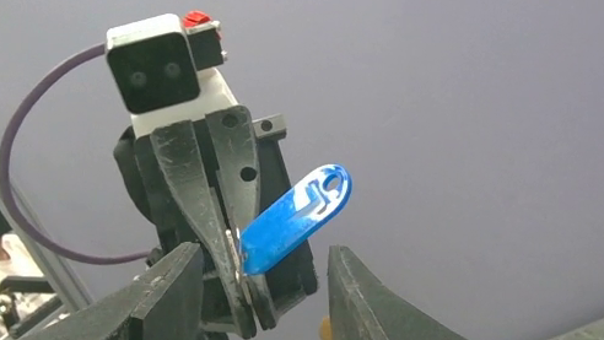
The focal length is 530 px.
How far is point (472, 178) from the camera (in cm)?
85.0
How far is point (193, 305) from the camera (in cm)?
12.8
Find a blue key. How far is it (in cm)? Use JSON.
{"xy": [311, 203], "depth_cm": 17.6}
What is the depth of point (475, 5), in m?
0.78
